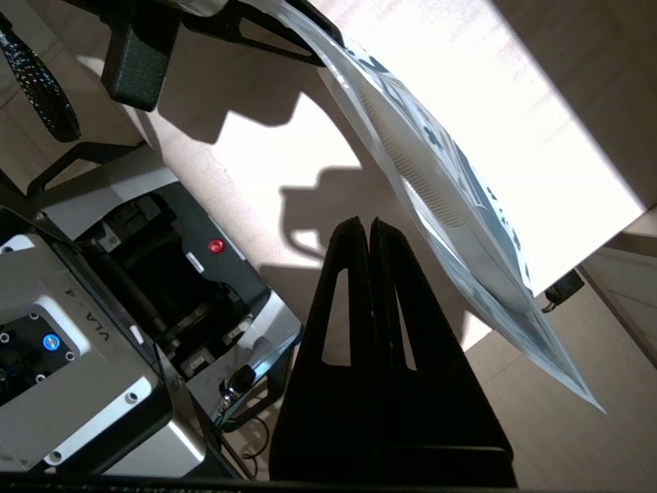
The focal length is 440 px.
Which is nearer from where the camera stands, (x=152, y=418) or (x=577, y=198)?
(x=577, y=198)

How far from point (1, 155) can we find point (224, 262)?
0.701 metres

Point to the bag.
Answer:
(436, 185)

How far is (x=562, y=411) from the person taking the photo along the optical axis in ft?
3.646

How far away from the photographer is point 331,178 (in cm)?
26.9

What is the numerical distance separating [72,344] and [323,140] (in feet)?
1.006

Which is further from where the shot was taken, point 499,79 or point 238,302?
point 238,302

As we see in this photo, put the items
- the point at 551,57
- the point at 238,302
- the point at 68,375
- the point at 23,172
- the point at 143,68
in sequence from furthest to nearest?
the point at 23,172
the point at 238,302
the point at 68,375
the point at 551,57
the point at 143,68

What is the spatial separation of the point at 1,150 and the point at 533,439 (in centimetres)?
151.6

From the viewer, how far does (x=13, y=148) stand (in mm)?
1068

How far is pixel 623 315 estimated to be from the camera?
40.50 inches

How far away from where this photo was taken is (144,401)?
0.444 meters

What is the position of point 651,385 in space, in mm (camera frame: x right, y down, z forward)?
(813, 348, 1088)

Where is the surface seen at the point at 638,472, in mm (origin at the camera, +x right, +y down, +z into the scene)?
(802, 586, 1120)

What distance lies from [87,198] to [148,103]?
2.429 feet

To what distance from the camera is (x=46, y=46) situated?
1.048 meters

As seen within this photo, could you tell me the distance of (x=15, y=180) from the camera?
1.074m

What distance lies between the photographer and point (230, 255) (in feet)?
2.688
